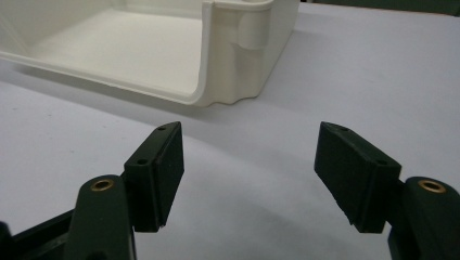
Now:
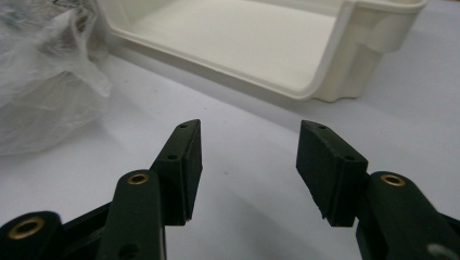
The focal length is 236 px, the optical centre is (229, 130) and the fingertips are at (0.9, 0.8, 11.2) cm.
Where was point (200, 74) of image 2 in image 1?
[102, 92]
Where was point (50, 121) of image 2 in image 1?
out of view
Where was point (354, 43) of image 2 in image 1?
[229, 44]
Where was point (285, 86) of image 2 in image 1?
[177, 92]
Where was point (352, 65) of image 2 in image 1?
[236, 65]
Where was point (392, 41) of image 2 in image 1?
[256, 38]
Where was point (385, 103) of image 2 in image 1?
[283, 99]
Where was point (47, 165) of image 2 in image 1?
out of view
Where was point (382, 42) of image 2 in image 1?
[248, 40]
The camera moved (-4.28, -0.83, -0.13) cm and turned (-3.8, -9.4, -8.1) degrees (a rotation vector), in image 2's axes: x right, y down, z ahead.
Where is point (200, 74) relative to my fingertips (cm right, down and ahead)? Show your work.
In image 1: (102, 92)
Lens distortion: small
Corrected for the turn = (102, 92) rotated by (3.8, 9.4, 8.1) degrees = (154, 65)
Shift in x = 154 − 200 = -46 px
Pixels from centre = 154 − 229 = -75 px
Depth = (focal length × move right − pixels from centre × move ahead) ÷ shift = (236 × (-4.28) − (-75) × (-0.13)) ÷ (-46) = (-1010.08 − 9.75) ÷ (-46) = -1019.83 ÷ (-46) = 22.2 cm
Right of the camera = (x − centre x) × depth ÷ focal length = (200 − 229) × 22.2 ÷ 236 = -2.7 cm
Down from the camera = (y − centre y) × depth ÷ focal length = (74 − 130) × 22.2 ÷ 236 = -5.3 cm
Offset = (right, down, depth) − fingertips = (-2.7, -5.3, 22.2) − (0.9, 0.8, 11.2) = (-3.6, -6.1, 11.0) cm
Between the fingers? no
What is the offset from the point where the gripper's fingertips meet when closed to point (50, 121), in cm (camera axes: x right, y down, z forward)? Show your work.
In image 1: out of view, so can't triangulate
Estimated depth ≈ 18.0 cm
Right of the camera = (x − centre x) × depth ÷ focal length = (50 − 229) × 18.0 ÷ 236 = -13.7 cm
Down from the camera = (y − centre y) × depth ÷ focal length = (121 − 130) × 18.0 ÷ 236 = -0.7 cm
Offset = (right, down, depth) − fingertips = (-13.7, -0.7, 18.0) − (0.9, 0.8, 11.2) = (-14.6, -1.5, 6.8) cm
Between the fingers? no
